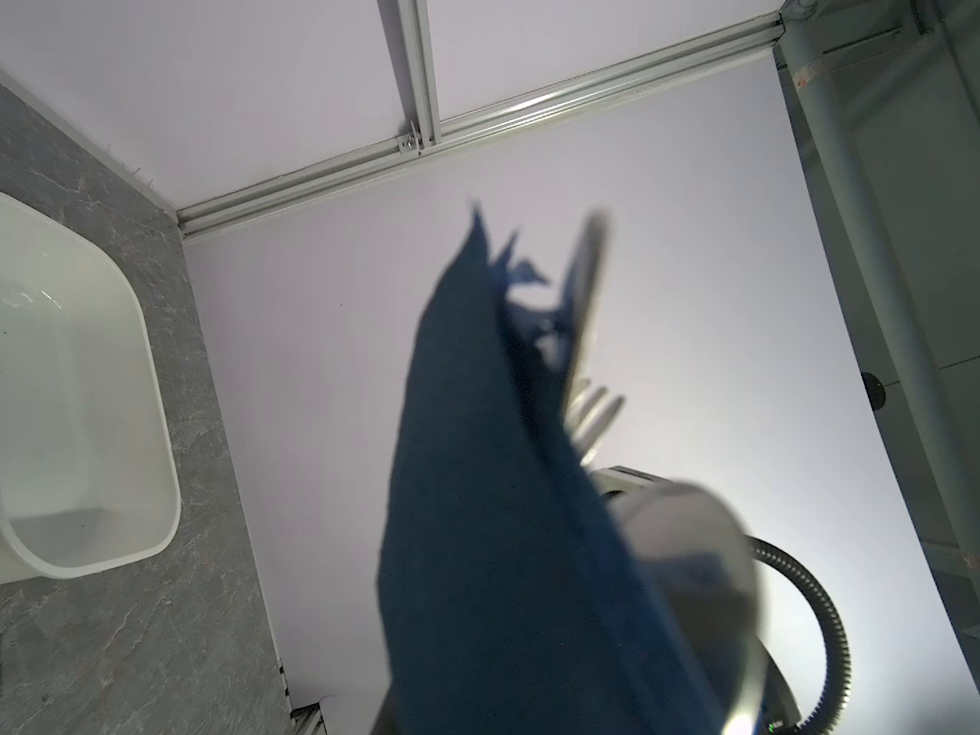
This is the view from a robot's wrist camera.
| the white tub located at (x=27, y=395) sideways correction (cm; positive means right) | -32.0 |
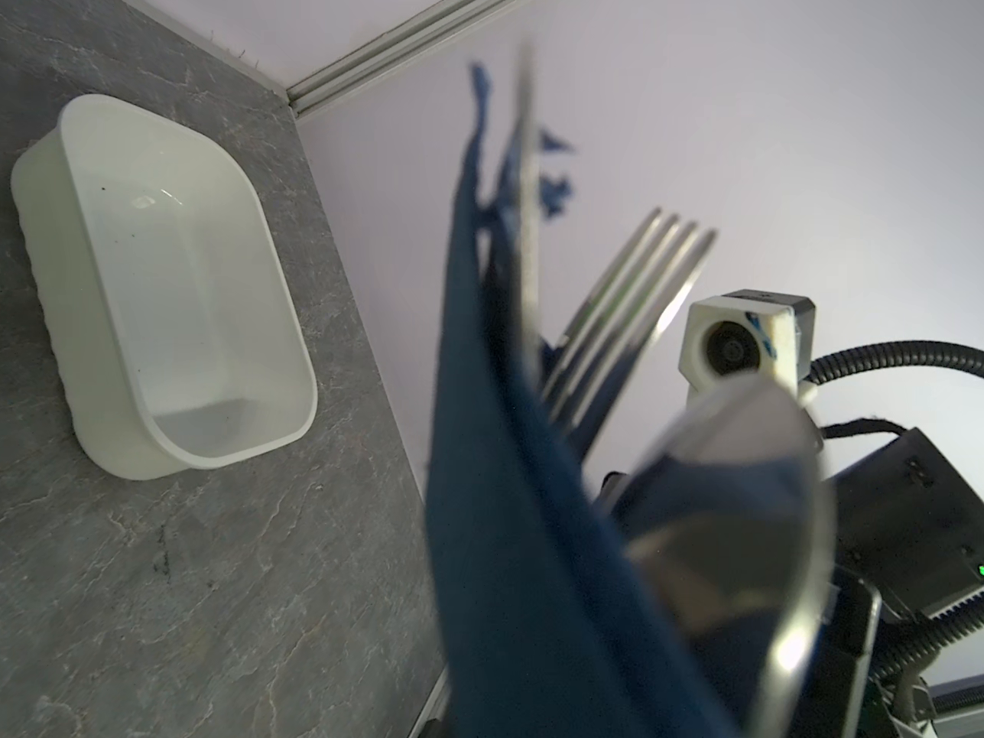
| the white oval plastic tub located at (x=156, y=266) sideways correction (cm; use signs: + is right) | -29.3 |
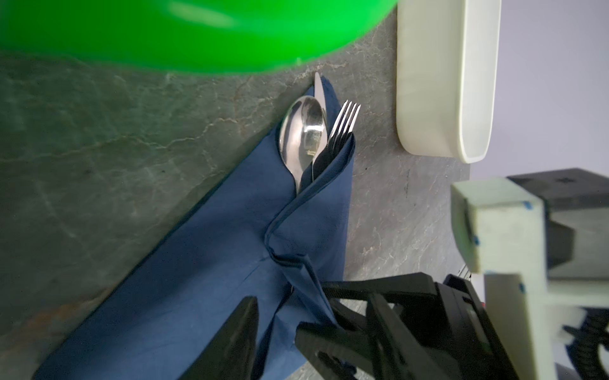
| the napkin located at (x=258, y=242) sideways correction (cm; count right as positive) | -2.9 |
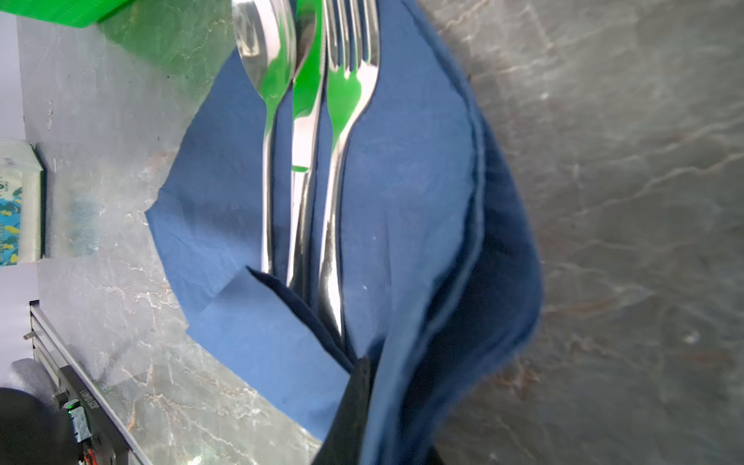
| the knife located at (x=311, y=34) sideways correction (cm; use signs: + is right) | -2.3 |
